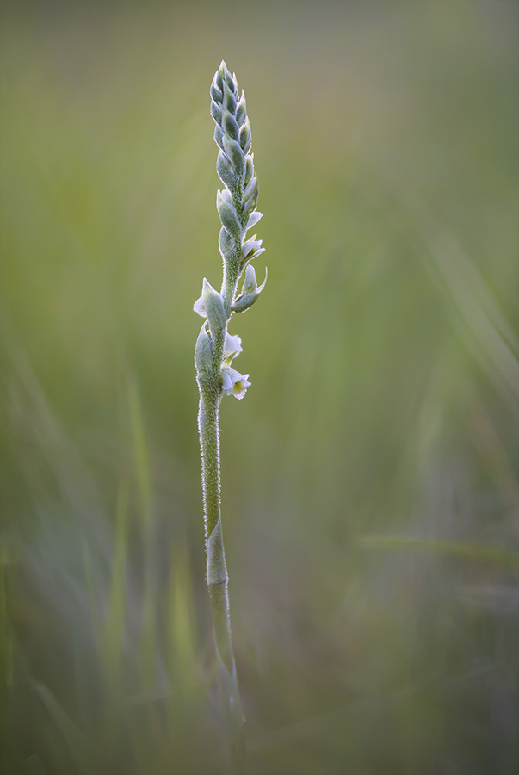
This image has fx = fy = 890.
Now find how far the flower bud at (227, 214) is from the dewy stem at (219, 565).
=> My estimate is 0.058 m.
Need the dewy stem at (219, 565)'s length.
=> Somewhere around 0.064 m.
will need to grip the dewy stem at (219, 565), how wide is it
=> Best guess: 0.003 m.
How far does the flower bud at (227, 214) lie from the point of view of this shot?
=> 0.147 m from the camera.
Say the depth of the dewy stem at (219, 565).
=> Looks like 0.146 m.
